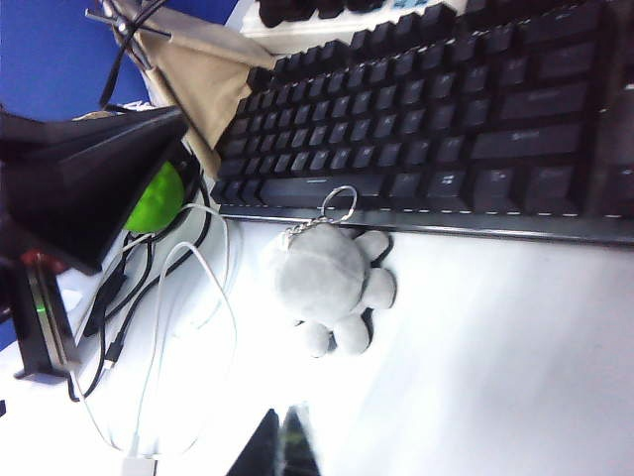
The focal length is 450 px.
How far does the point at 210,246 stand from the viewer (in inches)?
15.93

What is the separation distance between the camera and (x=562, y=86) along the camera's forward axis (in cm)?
19.4

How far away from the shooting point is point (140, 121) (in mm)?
197

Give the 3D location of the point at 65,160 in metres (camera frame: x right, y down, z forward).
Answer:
(-0.109, -0.032, 0.192)

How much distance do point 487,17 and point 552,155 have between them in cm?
9.5

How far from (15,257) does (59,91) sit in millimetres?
414

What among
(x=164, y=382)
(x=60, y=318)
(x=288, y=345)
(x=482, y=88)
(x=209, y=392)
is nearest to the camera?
(x=60, y=318)

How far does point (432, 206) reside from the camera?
9.07 inches

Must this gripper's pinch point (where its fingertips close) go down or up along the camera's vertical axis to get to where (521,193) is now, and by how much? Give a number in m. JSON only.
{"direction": "up", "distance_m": 0.055}

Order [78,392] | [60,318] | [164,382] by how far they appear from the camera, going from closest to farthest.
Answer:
[60,318] < [164,382] < [78,392]

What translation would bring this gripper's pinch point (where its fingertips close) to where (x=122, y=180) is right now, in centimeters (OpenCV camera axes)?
(-7.8, -6.1, 10.1)

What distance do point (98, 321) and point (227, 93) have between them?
261 millimetres

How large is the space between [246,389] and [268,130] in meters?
0.190

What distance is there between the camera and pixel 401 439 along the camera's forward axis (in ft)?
0.732

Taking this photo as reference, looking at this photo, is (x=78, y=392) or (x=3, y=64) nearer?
(x=78, y=392)

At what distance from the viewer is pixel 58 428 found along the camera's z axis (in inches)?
17.55

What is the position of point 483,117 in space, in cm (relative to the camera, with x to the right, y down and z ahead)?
(7.7, -5.7, 21.7)

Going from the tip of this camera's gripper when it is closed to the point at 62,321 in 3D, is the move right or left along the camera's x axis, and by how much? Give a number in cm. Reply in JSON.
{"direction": "left", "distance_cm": 9.9}

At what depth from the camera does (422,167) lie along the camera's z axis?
235 mm

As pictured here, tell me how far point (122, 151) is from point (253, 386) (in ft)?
0.587

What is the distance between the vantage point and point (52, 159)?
0.631 ft

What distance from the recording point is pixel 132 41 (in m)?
0.337

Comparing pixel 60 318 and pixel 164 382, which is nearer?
pixel 60 318

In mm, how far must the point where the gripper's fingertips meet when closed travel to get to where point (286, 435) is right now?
191

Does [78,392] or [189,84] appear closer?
[189,84]

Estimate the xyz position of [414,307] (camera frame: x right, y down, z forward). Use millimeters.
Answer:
(50, 39, 247)

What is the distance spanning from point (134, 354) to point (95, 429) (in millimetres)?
73
